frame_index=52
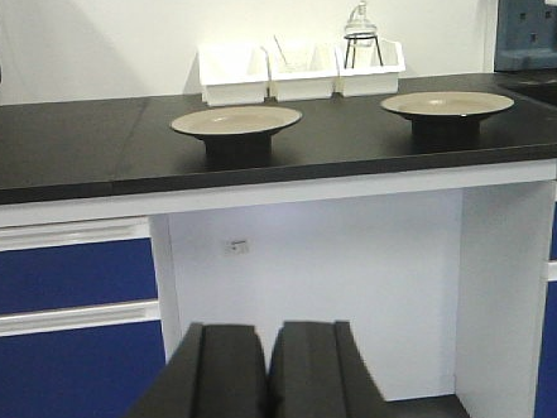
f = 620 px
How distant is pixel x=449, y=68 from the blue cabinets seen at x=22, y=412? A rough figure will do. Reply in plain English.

Approximately 131 centimeters.

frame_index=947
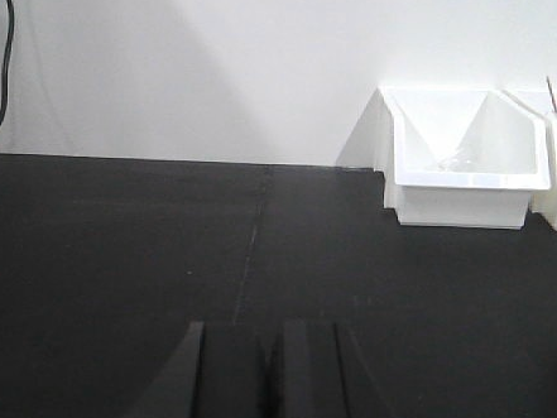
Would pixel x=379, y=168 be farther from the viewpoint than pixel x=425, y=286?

Yep.

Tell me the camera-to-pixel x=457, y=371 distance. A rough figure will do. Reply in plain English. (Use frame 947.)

It's 44 centimeters away.

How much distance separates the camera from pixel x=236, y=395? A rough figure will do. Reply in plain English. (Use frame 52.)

9 centimeters from the camera.

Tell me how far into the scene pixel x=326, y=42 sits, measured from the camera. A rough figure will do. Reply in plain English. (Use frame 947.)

Pixel x=326, y=42 sits about 82 centimeters away.

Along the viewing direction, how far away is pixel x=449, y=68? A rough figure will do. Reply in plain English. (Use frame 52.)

The depth is 170 centimeters.

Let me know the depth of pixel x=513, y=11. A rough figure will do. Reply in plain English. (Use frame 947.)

Estimated at 79 centimeters.

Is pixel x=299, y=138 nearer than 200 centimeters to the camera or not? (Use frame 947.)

Yep.

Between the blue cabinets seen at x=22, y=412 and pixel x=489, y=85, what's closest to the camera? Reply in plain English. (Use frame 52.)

The blue cabinets seen at x=22, y=412 sits closer.

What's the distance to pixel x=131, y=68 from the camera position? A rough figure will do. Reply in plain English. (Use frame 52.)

About 160 centimeters from the camera.

